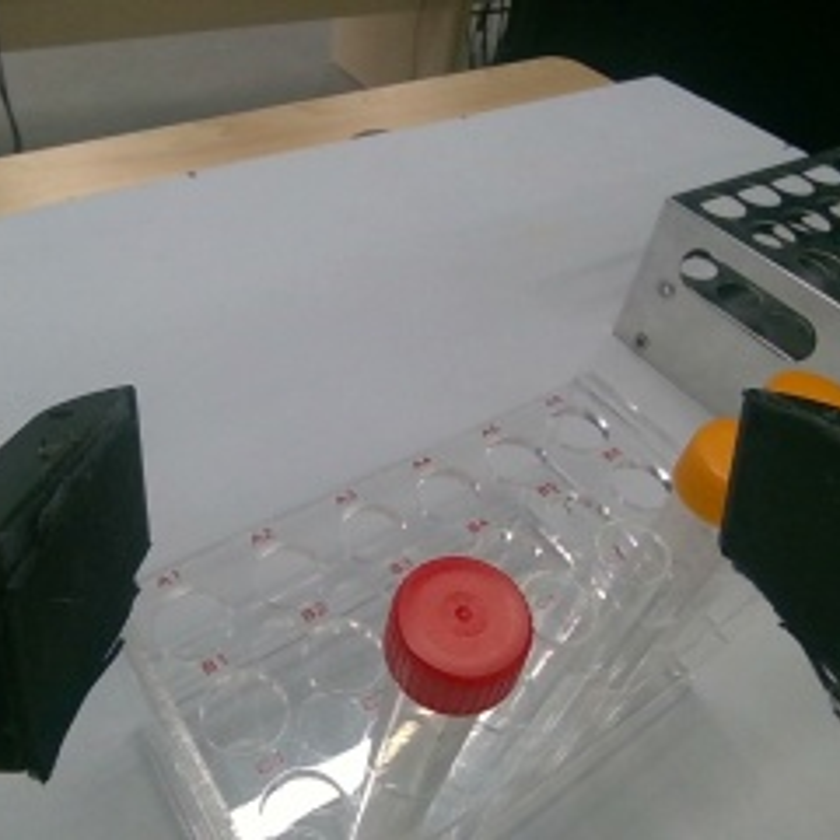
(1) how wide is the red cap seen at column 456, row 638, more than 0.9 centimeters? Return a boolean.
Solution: True
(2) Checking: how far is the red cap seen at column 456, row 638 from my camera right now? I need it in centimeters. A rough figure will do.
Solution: 10 centimeters
